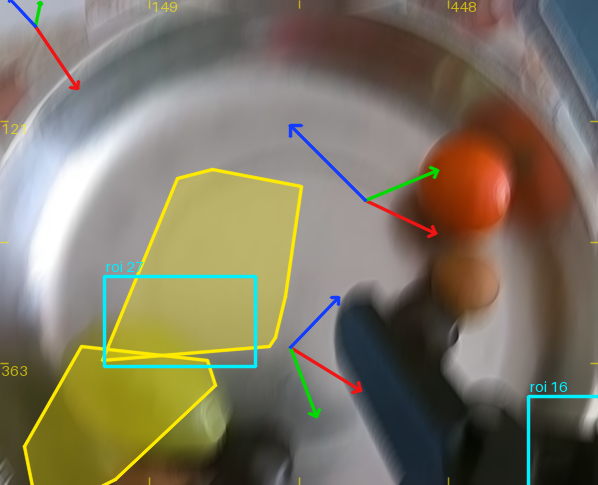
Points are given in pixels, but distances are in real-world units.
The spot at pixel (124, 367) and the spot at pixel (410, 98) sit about 0.151 m from each other.
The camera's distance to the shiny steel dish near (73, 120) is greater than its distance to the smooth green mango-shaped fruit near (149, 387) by 0.033 m.
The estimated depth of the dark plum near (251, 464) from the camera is 0.152 m.
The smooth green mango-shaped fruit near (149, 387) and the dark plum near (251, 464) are 0.041 m apart.
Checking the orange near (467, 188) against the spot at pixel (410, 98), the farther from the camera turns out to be the spot at pixel (410, 98).
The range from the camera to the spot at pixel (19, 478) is 0.133 m.
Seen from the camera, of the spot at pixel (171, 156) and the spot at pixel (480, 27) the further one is the spot at pixel (480, 27).
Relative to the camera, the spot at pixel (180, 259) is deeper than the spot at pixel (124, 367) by 0.046 m.
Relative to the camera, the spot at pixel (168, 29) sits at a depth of 0.180 m.
